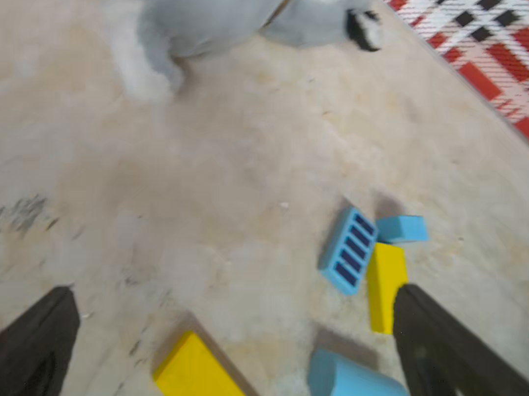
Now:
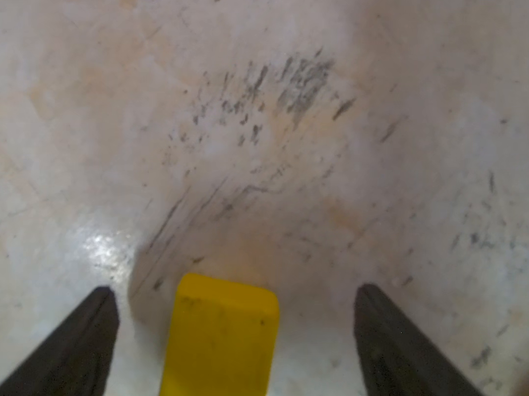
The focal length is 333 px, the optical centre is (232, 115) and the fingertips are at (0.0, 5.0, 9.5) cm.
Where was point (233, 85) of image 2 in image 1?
out of view
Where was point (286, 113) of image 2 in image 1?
[15, 232]
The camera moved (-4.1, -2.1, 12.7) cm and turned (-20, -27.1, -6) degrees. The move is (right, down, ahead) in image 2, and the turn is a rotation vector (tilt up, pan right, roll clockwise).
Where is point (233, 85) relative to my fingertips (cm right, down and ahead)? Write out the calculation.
Same point in image 1: out of view, so can't triangulate
Estimated depth ≈ 11.1 cm
Right of the camera = (x − centre x) × depth ÷ focal length = (233 − 232) × 11.1 ÷ 333 = 0.0 cm
Down from the camera = (y − centre y) × depth ÷ focal length = (85 − 115) × 11.1 ÷ 333 = -1.0 cm
From the fingertips = (right, down, depth) − fingertips = (0.0, -1.0, 11.1) − (0.0, 5.0, 9.5) = (0.0, -6.0, 1.6) cm
Between the fingers? no
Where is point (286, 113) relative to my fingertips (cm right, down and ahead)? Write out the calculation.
Same point in image 1: (15, 232)
Lens distortion: small
Corrected for the turn = (15, 232) rotated by (20, 27.1, 6) degrees = (199, 90)
Shift in x = 199 − 286 = -87 px
Pixels from centre = 199 − 232 = -33 px
Depth = (focal length × move right − pixels from centre × move ahead) ÷ shift = (333 × (-4.1) − (-33) × 12.7) ÷ (-87) = (-1365.3 − (-419.1)) ÷ (-87) = -946.2 ÷ (-87) = 10.9 cm
Right of the camera = (x − centre x) × depth ÷ focal length = (286 − 232) × 10.9 ÷ 333 = 1.8 cm
Down from the camera = (y − centre y) × depth ÷ focal length = (113 − 115) × 10.9 ÷ 333 = -0.1 cm
From the fingertips = (right, down, depth) − fingertips = (1.8, -0.1, 10.9) − (0.0, 5.0, 9.5) = (1.8, -5.1, 1.4) cm
Between the fingers? no
